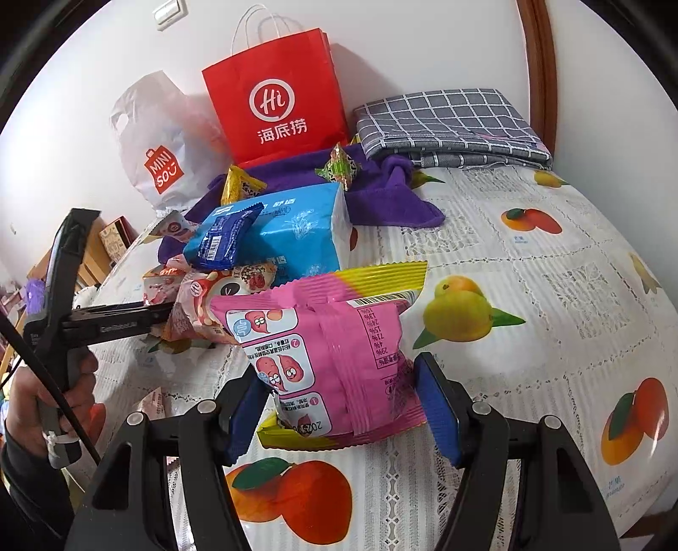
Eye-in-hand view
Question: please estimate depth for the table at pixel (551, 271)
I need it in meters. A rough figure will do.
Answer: about 0.18 meters

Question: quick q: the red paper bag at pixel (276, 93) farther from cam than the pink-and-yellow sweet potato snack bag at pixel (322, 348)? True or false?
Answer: true

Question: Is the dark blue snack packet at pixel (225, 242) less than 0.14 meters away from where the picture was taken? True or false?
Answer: false

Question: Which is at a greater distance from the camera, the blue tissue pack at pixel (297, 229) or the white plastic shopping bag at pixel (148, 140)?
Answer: the white plastic shopping bag

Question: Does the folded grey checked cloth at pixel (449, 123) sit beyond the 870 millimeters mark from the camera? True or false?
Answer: false

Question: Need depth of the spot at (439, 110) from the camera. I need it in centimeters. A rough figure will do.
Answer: about 41 centimeters

